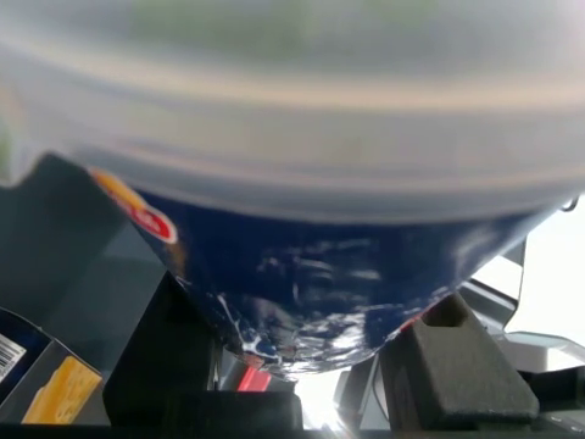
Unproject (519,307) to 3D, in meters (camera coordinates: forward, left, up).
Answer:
(0.476, -0.258, -0.101)

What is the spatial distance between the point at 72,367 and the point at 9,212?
0.551 ft

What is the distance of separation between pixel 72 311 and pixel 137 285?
47 mm

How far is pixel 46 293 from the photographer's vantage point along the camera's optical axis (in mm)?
277

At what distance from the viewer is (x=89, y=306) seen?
0.280 meters

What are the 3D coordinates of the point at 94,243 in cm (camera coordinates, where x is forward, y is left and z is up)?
(30.5, 15.4, -1.9)

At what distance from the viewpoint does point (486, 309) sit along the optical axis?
48.3 cm

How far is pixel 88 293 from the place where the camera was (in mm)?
285

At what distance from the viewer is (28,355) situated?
0.162 m

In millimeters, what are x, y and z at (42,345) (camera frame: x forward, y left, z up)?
(165, 107, -54)

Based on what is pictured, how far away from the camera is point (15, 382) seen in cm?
15.5

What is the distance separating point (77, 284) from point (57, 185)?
9.1cm

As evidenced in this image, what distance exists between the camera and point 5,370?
6.18 inches

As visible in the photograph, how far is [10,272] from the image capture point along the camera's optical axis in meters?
0.277

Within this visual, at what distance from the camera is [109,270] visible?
0.975 feet

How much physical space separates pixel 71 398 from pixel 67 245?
0.126 metres
